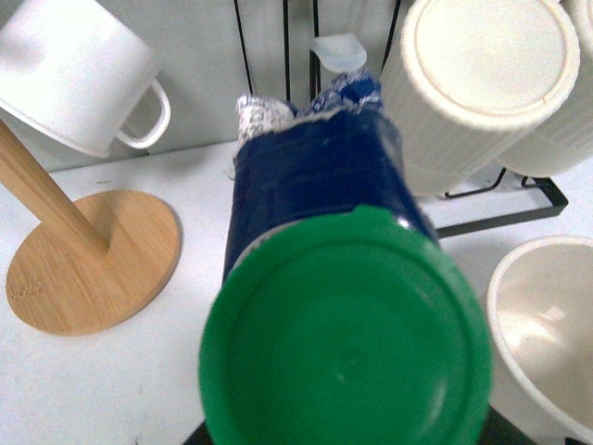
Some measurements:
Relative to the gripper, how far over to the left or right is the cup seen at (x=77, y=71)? 11.3 cm to the left
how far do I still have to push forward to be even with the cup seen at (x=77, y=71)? ~11.2 cm
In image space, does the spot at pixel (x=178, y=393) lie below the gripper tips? yes
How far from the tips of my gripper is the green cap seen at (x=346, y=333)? ~4.5 cm
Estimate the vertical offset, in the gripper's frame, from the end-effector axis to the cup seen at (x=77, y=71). 4.6 cm up
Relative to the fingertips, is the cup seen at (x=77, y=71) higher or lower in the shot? higher
